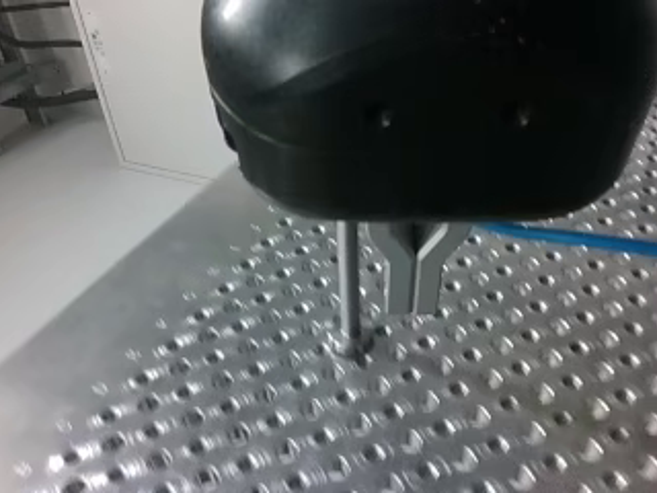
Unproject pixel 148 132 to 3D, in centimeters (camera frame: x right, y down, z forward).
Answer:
(-46.1, -29.3, 164.5)

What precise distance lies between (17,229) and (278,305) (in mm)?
1468

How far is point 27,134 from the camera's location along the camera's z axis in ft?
6.445

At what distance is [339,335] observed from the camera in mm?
271

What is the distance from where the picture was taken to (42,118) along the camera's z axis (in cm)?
198.2

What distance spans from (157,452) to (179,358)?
46 mm

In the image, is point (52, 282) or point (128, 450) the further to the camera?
point (52, 282)

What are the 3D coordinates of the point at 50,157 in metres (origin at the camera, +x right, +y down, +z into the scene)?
(-0.793, -0.255, 1.845)

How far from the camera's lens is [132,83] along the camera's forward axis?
5.163 feet

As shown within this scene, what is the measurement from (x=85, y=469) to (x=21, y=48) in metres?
1.924

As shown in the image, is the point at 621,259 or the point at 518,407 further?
the point at 621,259

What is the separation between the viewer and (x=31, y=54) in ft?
6.211

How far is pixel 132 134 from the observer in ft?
5.504

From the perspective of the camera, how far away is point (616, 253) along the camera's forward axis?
0.305 meters

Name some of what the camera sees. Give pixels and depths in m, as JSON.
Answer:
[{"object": "metal rod", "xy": [348, 294], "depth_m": 0.250}]

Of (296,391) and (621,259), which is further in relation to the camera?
(621,259)

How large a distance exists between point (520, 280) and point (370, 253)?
0.248 feet

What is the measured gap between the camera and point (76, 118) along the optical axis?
204.3 centimetres
